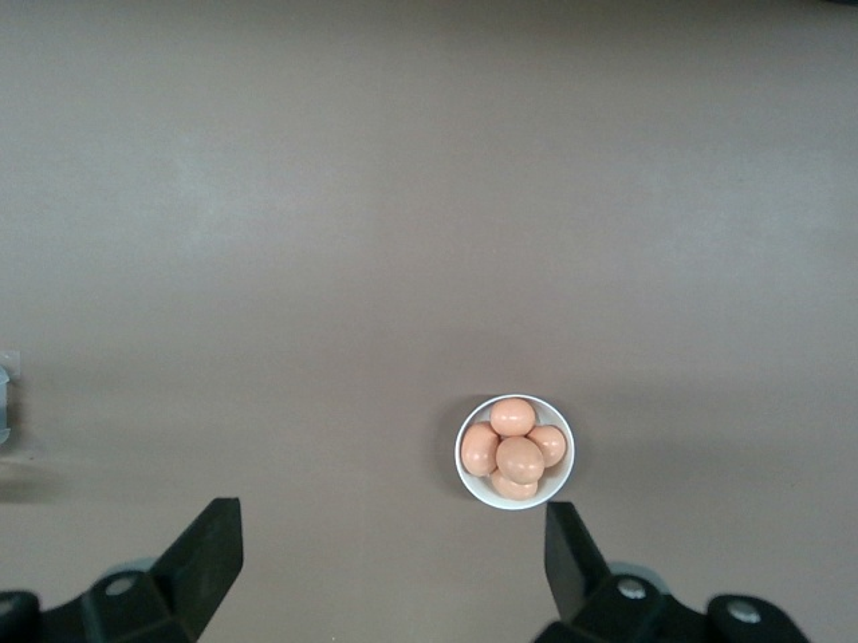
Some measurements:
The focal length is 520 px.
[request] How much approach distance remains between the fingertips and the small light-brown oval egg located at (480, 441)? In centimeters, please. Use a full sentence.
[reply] The along-axis distance from the fingertips to the small light-brown oval egg located at (480, 441) works out to 34.6cm.
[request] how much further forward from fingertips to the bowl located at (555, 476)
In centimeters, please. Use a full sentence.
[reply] To be level with the bowl located at (555, 476), the gripper must still advance 34.6cm.
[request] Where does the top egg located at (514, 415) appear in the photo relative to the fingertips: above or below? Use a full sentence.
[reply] The top egg located at (514, 415) appears above the fingertips in the photo.
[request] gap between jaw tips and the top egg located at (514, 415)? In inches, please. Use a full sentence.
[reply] Measured at the fingertips, my distance to the top egg located at (514, 415) is 14.3in.
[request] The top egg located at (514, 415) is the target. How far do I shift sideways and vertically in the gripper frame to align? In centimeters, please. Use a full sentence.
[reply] To line the gripper up with the top egg located at (514, 415) in its own frame, it should move 9.5cm to the right and 7.2cm down.
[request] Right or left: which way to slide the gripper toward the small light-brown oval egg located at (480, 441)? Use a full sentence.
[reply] Relative to the gripper, the small light-brown oval egg located at (480, 441) is on the right.
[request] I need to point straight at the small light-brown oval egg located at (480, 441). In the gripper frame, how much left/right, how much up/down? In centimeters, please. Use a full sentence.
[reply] To line the gripper up with the small light-brown oval egg located at (480, 441) in its own frame, it should move 6.2cm to the right and 9.9cm down.
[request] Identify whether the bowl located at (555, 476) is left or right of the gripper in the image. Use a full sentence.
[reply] To reach the bowl located at (555, 476), the hand has to go right.
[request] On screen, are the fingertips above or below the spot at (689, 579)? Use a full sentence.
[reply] The fingertips appear above the spot at (689, 579) in the picture.
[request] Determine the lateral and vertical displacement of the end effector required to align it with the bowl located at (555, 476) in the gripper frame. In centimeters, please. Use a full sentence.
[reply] The in-plane displacement from the gripper axis to the bowl located at (555, 476) amounts to 13.9cm to the right and 13.6cm down.
